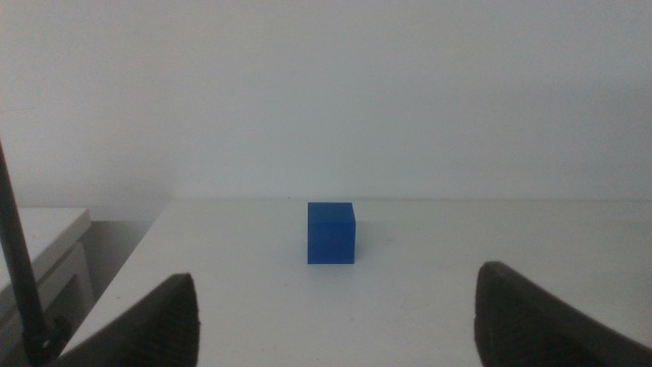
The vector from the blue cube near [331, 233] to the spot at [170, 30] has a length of 32.2 centimeters.
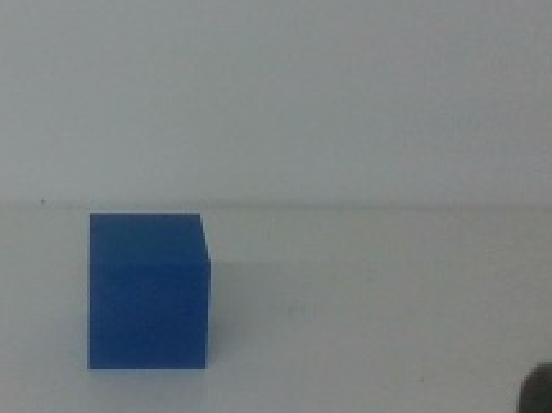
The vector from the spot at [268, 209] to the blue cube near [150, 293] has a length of 19.2 centimeters.
